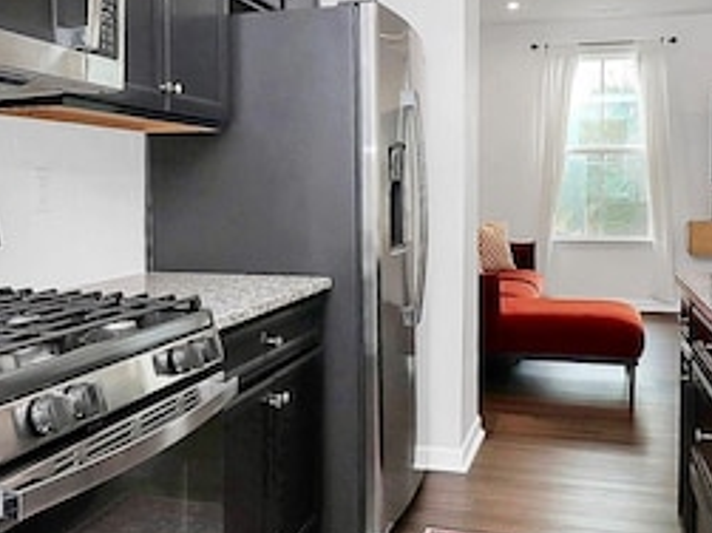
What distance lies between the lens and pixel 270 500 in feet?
8.29

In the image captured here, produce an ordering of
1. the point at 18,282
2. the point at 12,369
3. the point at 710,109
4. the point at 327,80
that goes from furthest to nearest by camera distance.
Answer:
the point at 710,109
the point at 327,80
the point at 18,282
the point at 12,369

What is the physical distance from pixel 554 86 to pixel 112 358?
24.3 feet

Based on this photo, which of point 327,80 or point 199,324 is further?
point 327,80

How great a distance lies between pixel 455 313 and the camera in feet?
12.2

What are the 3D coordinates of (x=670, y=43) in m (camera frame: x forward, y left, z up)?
(8.23, -2.73, 1.97)

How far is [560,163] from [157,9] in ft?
21.4

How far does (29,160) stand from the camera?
7.84 ft

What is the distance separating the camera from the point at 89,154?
105 inches

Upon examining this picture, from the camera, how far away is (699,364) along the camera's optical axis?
256 cm

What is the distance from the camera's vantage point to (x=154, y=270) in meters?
3.02

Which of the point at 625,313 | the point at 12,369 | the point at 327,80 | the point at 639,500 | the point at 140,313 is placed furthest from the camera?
the point at 625,313

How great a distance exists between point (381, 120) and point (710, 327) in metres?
1.12

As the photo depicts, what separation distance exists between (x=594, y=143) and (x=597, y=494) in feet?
17.6

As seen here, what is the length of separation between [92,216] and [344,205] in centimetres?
76

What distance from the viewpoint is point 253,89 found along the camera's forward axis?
2901mm

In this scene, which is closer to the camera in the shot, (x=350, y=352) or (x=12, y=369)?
(x=12, y=369)

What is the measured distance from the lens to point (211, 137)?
2948mm

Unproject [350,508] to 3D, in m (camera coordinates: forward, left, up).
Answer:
(2.98, 0.03, -0.75)

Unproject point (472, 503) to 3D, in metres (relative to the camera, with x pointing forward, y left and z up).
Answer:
(3.49, -0.41, -0.85)

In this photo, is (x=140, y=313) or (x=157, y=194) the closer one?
(x=140, y=313)

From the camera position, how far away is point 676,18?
325 inches

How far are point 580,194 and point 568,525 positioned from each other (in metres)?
5.61
